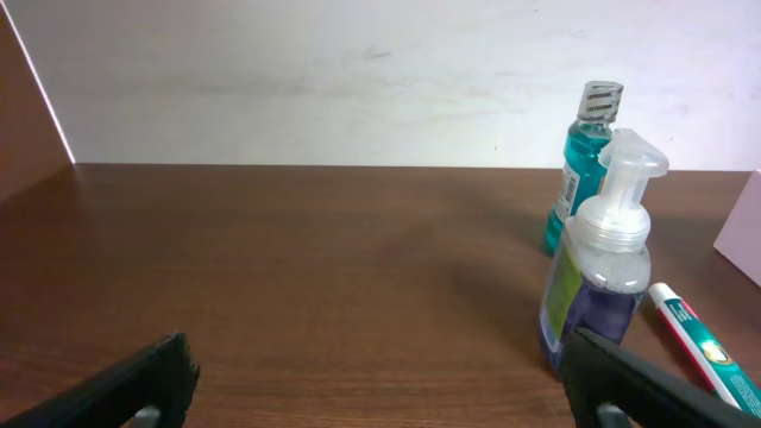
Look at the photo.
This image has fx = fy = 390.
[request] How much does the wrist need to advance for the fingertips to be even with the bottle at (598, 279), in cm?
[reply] ~12.1 cm
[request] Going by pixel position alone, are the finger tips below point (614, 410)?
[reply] No
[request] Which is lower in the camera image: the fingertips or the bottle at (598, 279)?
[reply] The fingertips
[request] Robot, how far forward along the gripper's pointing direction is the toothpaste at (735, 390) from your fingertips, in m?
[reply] ~0.111 m
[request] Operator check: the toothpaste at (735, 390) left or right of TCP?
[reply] Right
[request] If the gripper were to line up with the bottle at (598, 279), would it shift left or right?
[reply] Right
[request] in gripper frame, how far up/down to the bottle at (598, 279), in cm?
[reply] 6.6 cm down
